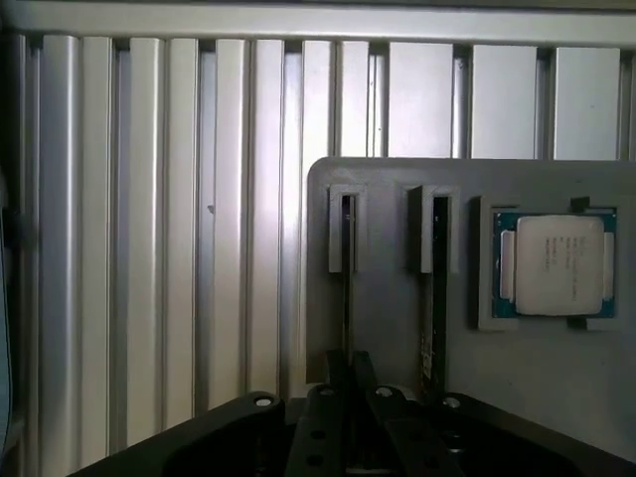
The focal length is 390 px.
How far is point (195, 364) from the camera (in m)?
0.184
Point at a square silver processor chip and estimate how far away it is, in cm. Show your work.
Location: (559, 258)
Opposite edges: (559, 215), (559, 315)
Span in pixels = 315 − 215 = 100 px
Physical span ≈ 4.2 cm
Depth = focal length × physical span ÷ span in pixels = 390 × 4.2 ÷ 100 = 16.4 cm
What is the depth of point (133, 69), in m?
0.181
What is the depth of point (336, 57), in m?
0.184
